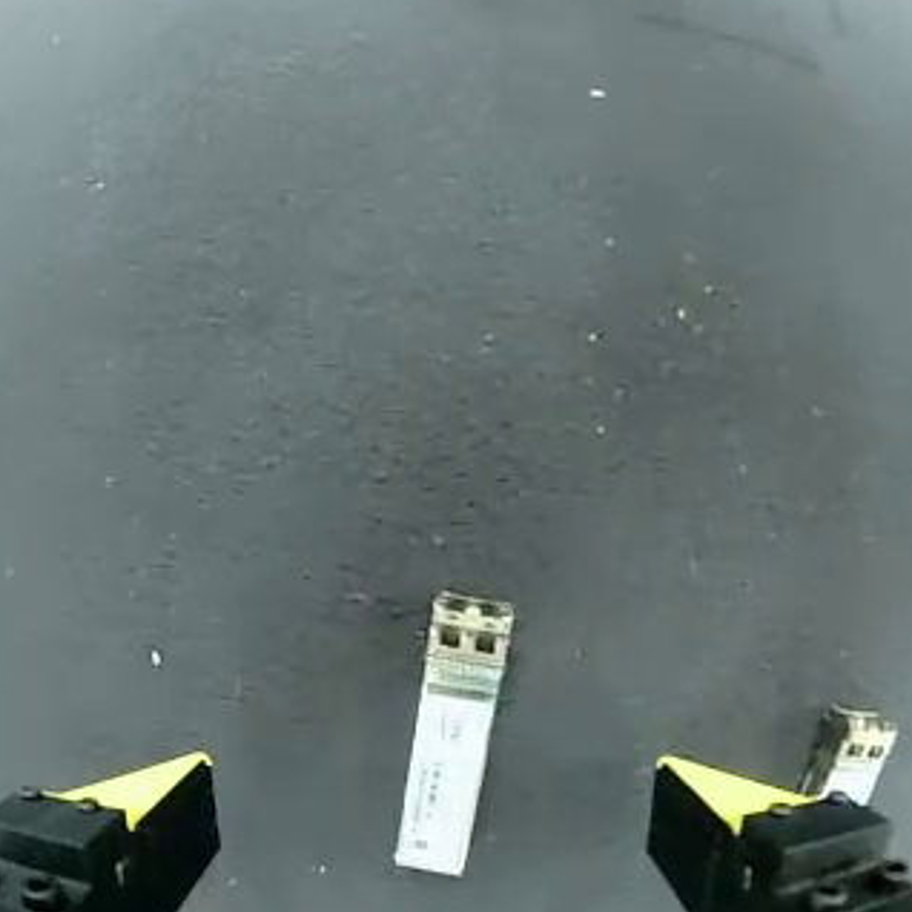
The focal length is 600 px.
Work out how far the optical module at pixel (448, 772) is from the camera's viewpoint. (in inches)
Somewhere near 4.4 in.
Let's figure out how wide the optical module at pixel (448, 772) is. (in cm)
Somewhere near 1.4 cm.
